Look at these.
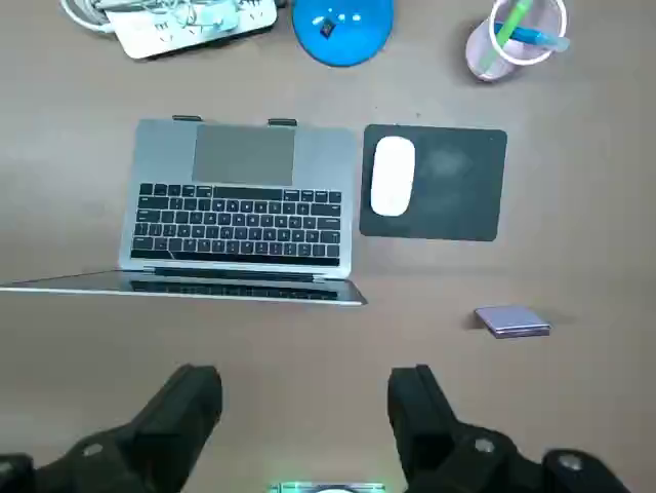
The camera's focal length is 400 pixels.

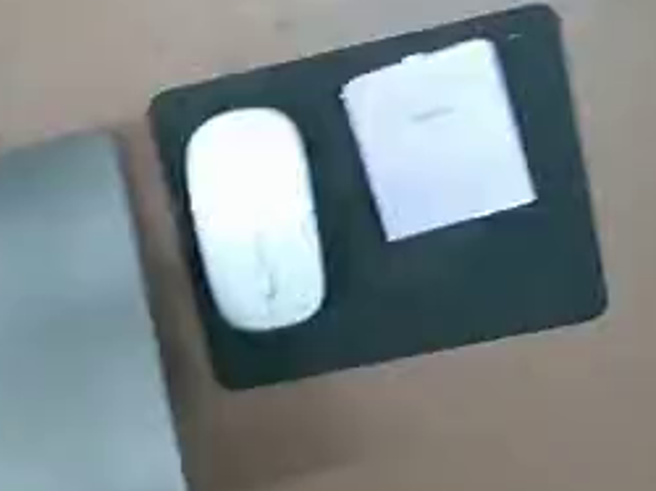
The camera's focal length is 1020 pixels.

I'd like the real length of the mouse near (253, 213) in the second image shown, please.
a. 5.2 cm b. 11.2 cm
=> b.
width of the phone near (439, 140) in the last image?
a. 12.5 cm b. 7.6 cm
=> b.
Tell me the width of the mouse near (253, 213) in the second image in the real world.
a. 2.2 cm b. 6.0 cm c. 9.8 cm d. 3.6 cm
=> b.
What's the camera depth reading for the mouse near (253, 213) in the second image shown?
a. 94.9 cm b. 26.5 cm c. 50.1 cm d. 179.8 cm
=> c.
